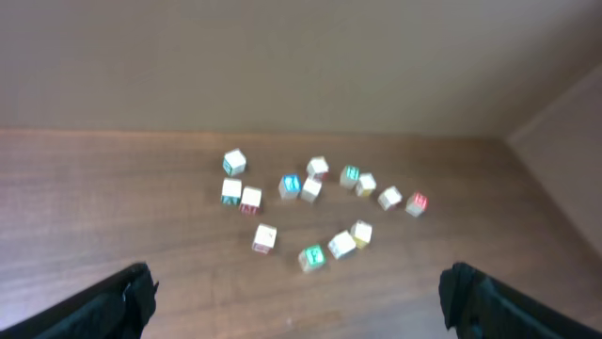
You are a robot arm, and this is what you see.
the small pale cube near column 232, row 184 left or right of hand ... Left
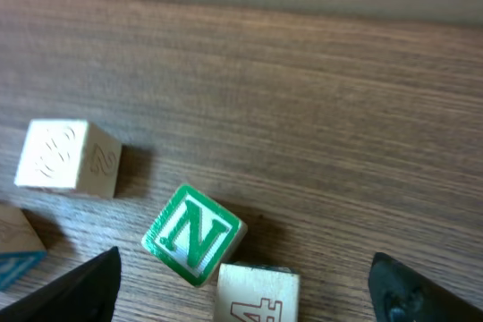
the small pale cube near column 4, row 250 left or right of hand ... Left
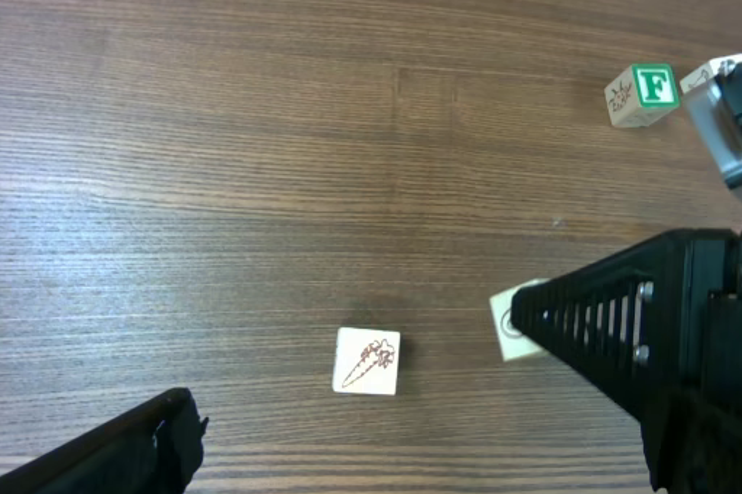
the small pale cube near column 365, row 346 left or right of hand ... Left
